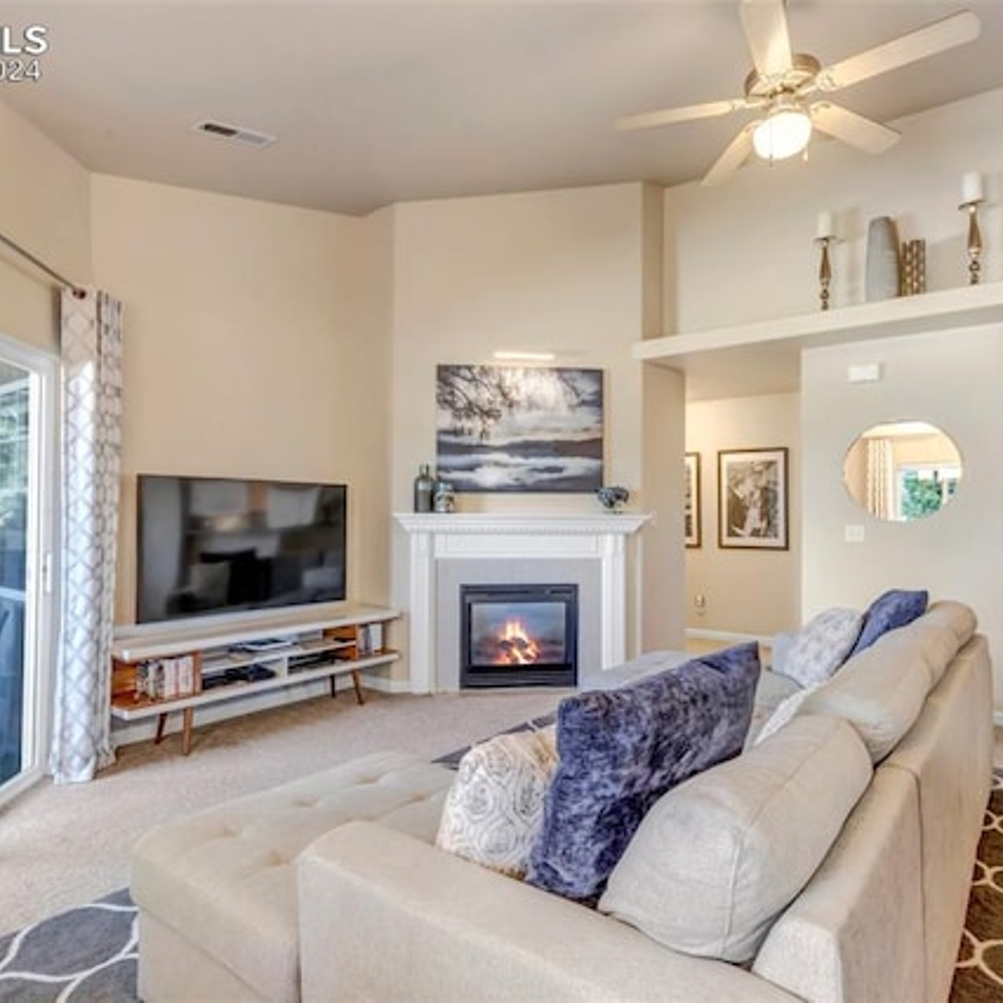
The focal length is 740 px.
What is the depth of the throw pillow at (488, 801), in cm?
143.4
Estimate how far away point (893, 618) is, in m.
3.217
